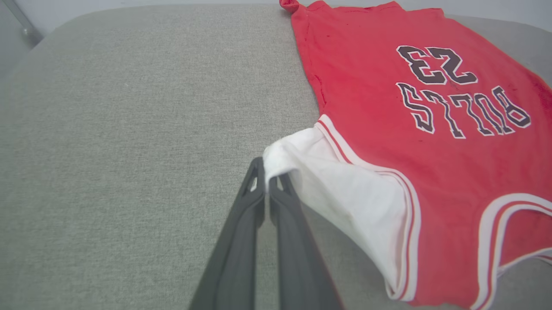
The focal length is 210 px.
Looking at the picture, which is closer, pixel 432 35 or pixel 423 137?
pixel 423 137

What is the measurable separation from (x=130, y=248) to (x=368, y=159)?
7.88 inches

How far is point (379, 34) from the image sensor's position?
0.318 m

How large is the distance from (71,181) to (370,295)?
252mm

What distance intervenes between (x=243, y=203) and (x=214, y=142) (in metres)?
0.128

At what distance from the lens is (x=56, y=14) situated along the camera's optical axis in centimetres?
53.4

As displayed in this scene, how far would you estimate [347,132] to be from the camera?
0.652 ft

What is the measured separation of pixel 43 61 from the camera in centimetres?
26.6

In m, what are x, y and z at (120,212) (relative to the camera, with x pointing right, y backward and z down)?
(-0.119, -0.160, 0.050)

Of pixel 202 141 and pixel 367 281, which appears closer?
pixel 367 281

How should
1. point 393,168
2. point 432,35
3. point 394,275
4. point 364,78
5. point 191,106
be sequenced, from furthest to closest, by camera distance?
point 432,35 > point 364,78 > point 191,106 > point 393,168 > point 394,275

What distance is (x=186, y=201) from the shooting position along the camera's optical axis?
0.547 ft

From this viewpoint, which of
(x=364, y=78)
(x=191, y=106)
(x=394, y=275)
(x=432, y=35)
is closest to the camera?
(x=394, y=275)

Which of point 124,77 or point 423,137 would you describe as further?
point 124,77

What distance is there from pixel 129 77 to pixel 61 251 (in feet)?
0.597

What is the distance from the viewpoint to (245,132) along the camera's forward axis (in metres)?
0.200

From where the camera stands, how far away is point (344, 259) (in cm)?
15.7

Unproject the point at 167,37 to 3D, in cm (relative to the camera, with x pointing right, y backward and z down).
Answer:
(-14.9, -28.9, -15.6)

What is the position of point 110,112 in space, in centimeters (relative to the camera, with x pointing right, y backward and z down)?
(-16.5, -20.8, -3.6)

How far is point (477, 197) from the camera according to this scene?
170 mm

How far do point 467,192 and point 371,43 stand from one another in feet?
0.745

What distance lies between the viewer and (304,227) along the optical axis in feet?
0.221

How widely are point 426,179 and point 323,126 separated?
99 mm
